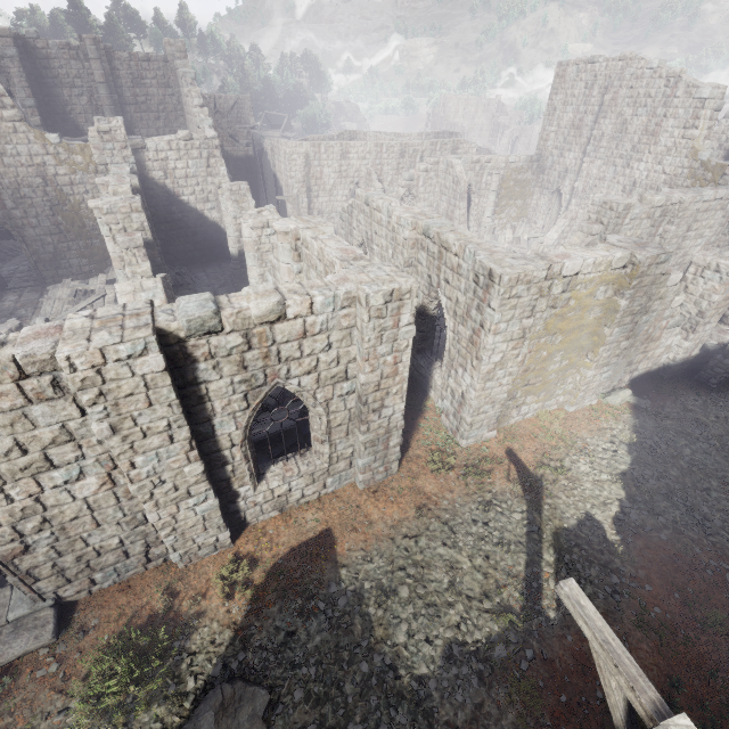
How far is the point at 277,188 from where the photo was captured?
3088cm

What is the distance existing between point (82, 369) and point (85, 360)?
6.6 inches

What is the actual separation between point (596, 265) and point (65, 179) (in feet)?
82.2

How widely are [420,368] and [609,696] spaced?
11.3 metres

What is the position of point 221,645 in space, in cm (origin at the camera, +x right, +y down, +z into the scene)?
(-302, 592, 769)

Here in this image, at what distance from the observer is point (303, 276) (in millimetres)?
11430

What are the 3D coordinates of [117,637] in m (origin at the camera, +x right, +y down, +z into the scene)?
(-5.29, 5.85, 7.82)

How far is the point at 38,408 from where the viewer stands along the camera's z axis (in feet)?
19.1

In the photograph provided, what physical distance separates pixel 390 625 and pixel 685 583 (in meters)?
7.06

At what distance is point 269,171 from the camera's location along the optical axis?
3203cm

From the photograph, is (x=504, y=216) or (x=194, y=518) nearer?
(x=194, y=518)

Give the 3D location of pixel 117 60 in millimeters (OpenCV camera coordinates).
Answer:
(-16428, -20222, 24281)

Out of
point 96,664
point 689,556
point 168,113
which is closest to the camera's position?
point 96,664

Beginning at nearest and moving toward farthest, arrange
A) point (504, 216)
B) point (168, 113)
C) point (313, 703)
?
1. point (313, 703)
2. point (168, 113)
3. point (504, 216)

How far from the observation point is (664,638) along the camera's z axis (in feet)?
25.3

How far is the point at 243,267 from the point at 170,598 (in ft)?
53.6

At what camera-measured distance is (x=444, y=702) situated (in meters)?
6.92

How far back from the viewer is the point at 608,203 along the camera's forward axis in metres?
15.9

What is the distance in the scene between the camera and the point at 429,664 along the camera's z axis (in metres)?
7.39

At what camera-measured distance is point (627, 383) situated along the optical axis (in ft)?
48.8

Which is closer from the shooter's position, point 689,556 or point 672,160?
point 689,556

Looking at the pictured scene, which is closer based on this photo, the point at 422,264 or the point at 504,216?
the point at 422,264

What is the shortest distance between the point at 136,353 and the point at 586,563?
10.9 m
